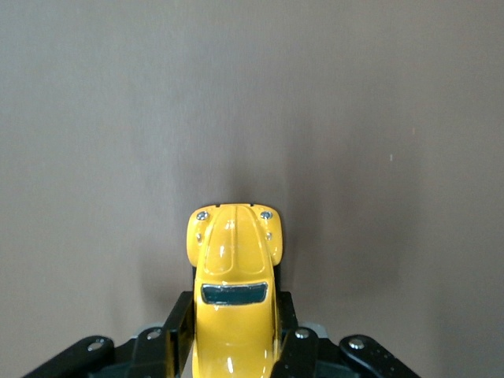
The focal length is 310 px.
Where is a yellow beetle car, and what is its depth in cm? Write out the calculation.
Pixel: (233, 238)
Edges: (194, 290), (275, 290)
Size in pixels = 275 - 194 = 81 px
Actual size: about 3.7 cm
Distance from the camera = focal length * actual size / size in pixels = 310 * 3.7 / 81 = 14.2 cm
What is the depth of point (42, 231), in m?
0.162
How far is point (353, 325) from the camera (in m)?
0.168
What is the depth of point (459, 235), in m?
0.167
